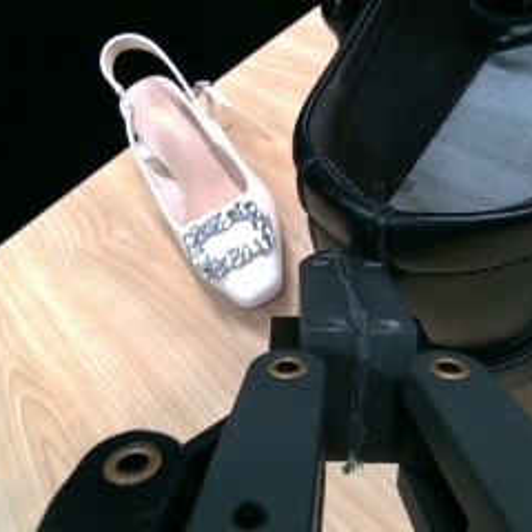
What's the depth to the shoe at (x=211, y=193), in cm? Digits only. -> 37.4
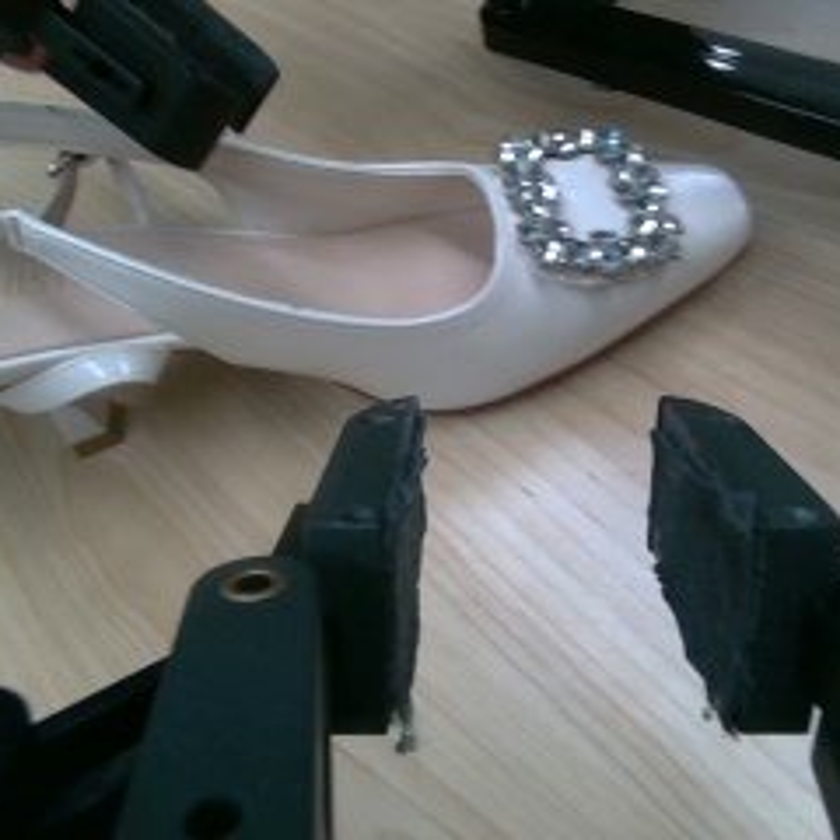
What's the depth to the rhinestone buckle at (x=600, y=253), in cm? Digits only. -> 18.9
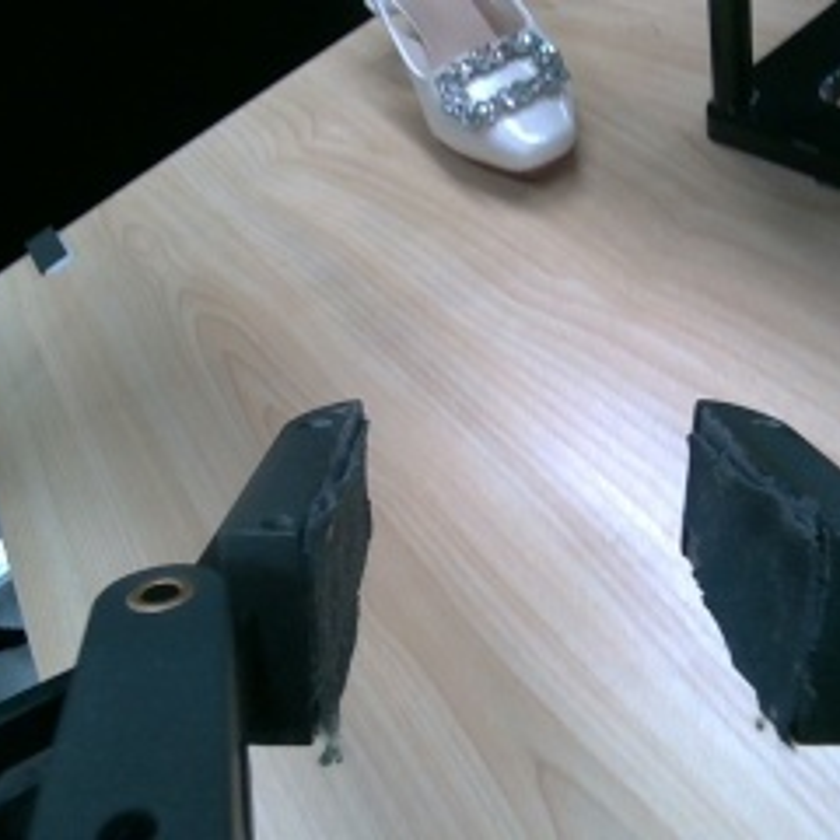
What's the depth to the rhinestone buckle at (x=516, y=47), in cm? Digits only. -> 35.1
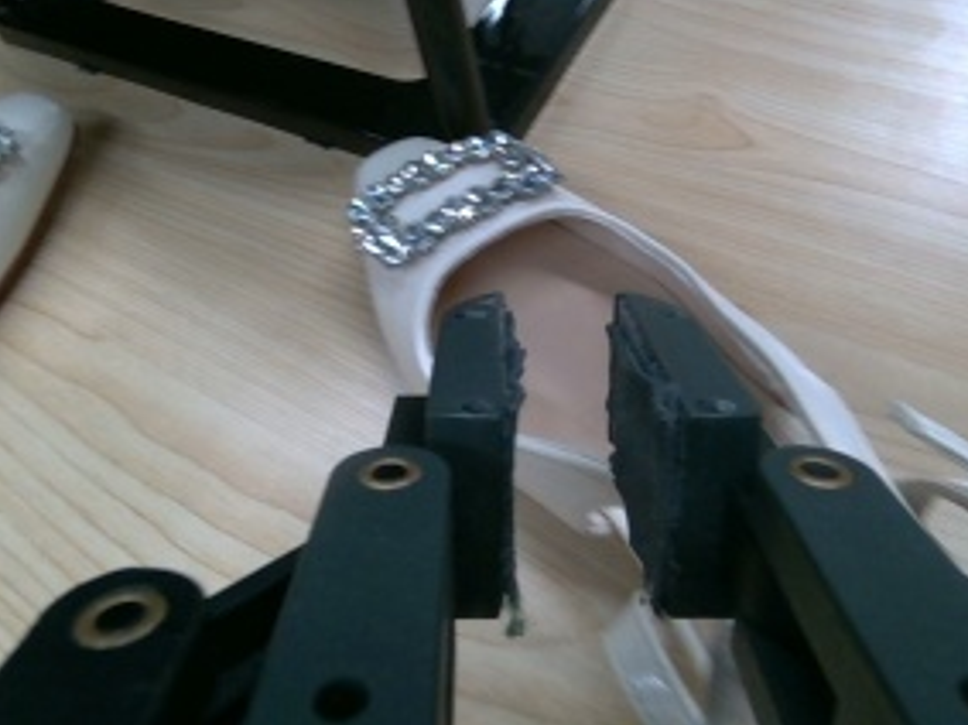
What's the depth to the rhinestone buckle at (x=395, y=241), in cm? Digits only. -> 19.8
